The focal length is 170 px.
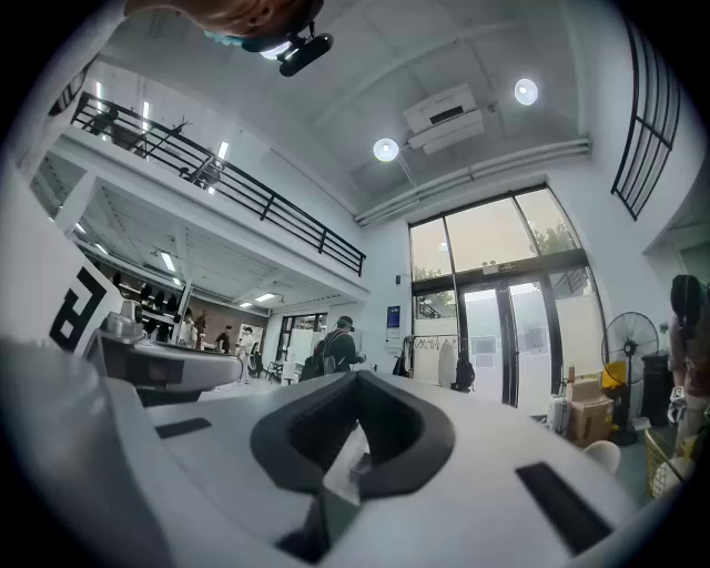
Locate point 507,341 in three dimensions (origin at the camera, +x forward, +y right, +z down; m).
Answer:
(2.140, 2.436, 0.847)

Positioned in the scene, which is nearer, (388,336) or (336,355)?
(336,355)

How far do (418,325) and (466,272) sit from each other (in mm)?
1425

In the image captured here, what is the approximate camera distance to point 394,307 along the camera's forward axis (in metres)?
3.448

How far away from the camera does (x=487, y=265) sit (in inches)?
106.96

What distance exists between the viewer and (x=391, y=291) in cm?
364.9

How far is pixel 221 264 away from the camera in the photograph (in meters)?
3.168

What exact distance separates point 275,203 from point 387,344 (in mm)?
3476

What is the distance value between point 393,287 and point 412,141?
326.6 cm

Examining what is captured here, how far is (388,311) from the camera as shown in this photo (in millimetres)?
3503

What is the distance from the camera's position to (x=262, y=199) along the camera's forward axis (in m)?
2.589

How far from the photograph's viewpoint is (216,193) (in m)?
2.010

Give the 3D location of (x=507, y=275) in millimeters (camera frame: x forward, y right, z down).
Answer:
(2412, 2665, -245)

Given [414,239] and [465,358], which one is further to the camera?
[414,239]

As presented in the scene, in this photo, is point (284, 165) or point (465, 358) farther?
point (284, 165)

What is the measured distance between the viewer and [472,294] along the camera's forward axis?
9.156 feet

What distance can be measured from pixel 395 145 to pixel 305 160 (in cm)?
216.1
